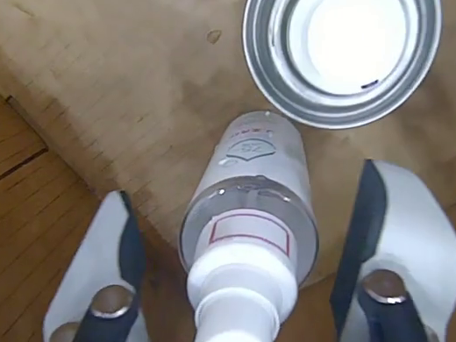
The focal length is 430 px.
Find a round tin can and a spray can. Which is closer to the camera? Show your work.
Round tin can: at (340, 30), depth ≈ 12.8 cm
Spray can: at (247, 236), depth ≈ 8.9 cm
Comparison: 8.9 < 12.8
Closer to the camera: spray can
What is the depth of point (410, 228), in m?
0.10
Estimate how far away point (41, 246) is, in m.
0.18
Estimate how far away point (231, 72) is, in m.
0.19
